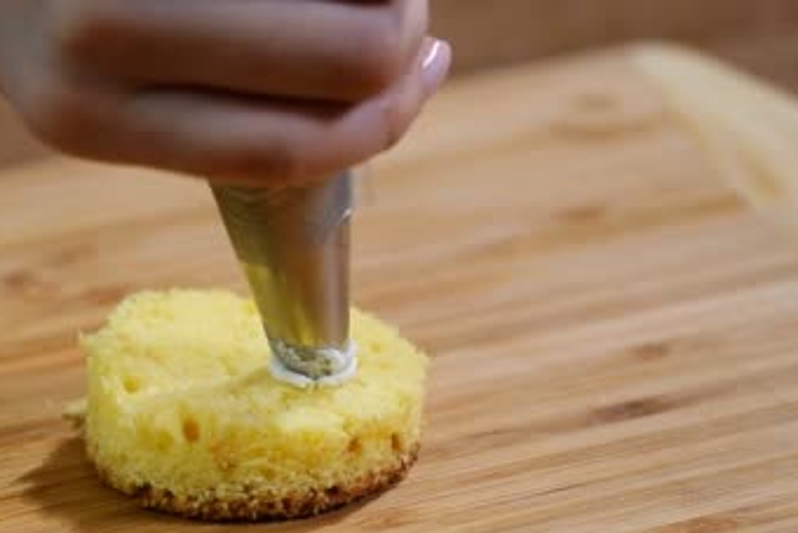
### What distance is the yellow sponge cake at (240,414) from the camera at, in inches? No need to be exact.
Its depth is about 22 inches.

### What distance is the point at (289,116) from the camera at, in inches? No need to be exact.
Its depth is about 20 inches.

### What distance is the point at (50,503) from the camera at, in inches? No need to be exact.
Its depth is about 23 inches.

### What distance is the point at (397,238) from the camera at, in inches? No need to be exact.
Its depth is about 26 inches.

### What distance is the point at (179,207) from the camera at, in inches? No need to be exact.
Its depth is about 27 inches.

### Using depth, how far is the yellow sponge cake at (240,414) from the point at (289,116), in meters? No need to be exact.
About 0.07 meters, straight-line.

